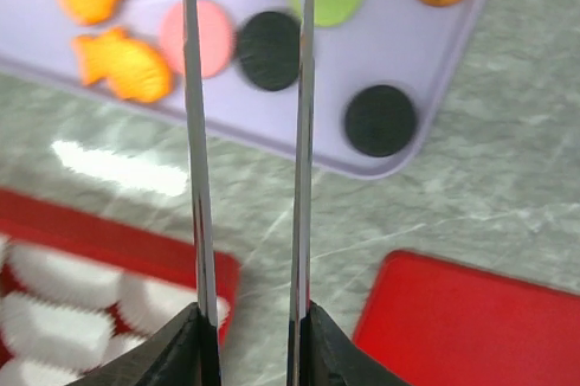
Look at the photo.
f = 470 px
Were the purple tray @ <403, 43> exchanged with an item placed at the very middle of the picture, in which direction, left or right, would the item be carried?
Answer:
right
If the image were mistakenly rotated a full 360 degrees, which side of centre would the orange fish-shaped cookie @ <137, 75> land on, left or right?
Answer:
left
